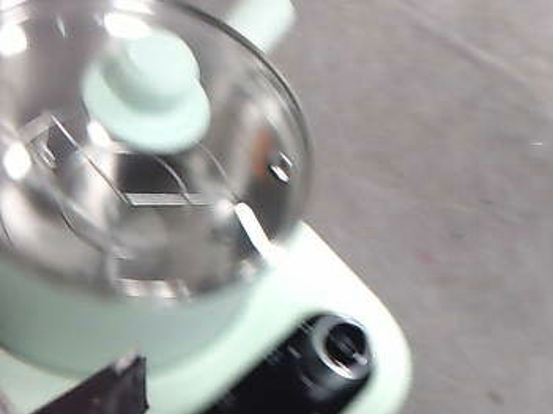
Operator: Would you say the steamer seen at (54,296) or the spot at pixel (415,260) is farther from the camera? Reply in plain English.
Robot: I'd go with the spot at pixel (415,260).
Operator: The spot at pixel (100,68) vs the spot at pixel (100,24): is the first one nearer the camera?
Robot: yes
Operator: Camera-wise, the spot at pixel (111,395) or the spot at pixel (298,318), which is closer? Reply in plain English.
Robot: Going with the spot at pixel (111,395).
